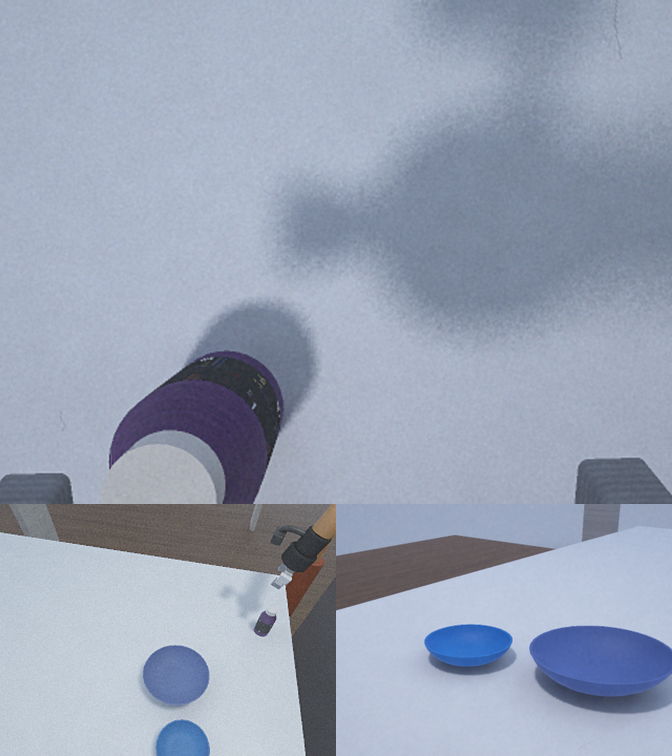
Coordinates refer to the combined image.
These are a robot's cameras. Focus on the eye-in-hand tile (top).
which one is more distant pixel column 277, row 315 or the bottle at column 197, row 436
pixel column 277, row 315

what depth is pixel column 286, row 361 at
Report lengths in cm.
The camera is 27.3 cm from pixel column 286, row 361.

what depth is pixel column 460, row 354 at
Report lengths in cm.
It's 27.3 cm away.

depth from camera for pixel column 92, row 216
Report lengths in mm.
Maybe 274 mm.

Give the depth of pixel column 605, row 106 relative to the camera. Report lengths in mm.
It's about 272 mm away.

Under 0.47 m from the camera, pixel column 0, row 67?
yep

